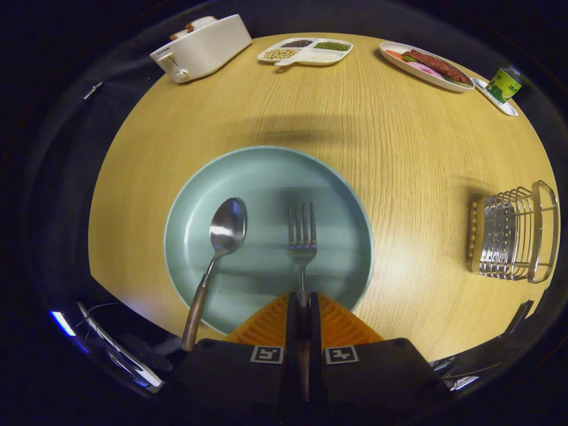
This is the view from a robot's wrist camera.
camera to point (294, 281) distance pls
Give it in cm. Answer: About 17.7 cm
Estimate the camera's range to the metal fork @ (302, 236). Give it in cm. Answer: About 17.6 cm
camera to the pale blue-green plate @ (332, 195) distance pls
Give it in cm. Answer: About 17.4 cm
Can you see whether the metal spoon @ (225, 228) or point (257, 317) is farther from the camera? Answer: The metal spoon @ (225, 228)
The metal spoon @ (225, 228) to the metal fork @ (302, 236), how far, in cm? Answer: About 7.9 cm
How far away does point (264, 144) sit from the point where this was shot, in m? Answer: About 0.218 m
